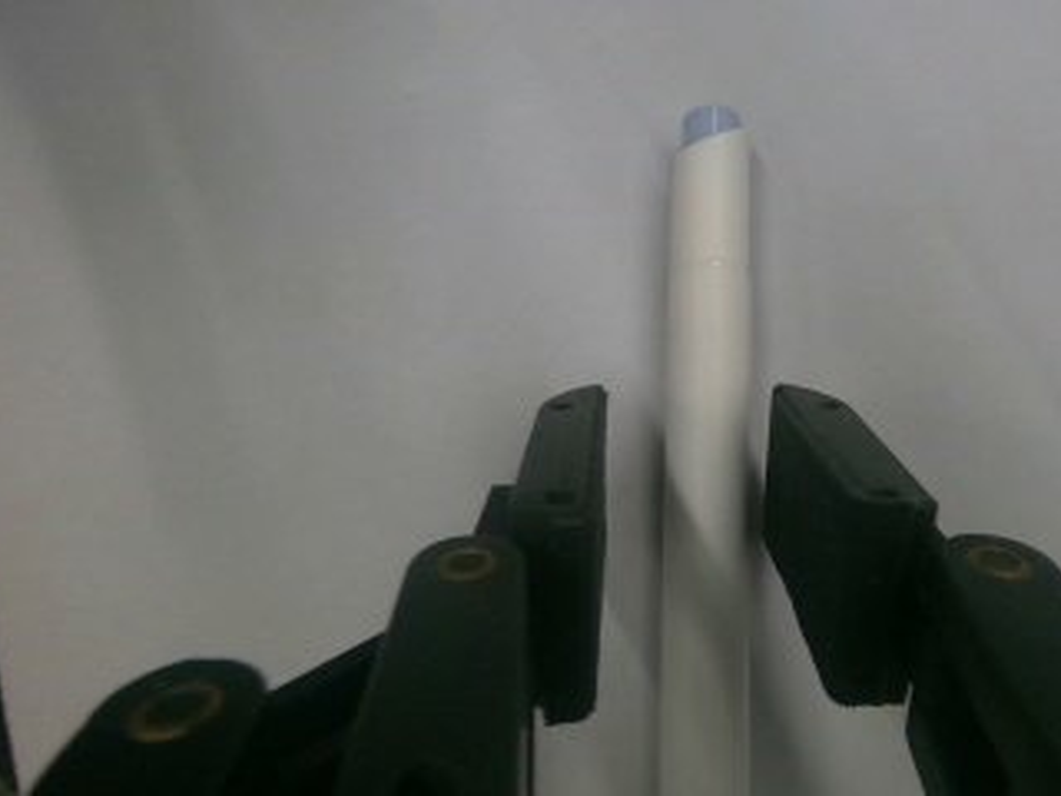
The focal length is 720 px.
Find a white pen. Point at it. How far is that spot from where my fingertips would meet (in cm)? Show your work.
Where the fingertips would meet: pixel (666, 439), depth ≈ 11.2 cm
White pen: pixel (707, 449), depth ≈ 11.0 cm
Ahead = object depth − fingertip depth = 11.0 − 11.2 = -0.2 cm
Right of the fingertips ≈ 0.6 cm
Down from the fingertips ≈ 0.1 cm
Total distance = √(ahead² + right² + down²) = √((-0.2)² + 0.6² + 0.1²) = 0.6 cm
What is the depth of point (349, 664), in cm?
6.4
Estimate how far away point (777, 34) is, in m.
0.135
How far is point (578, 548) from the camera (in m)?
0.068
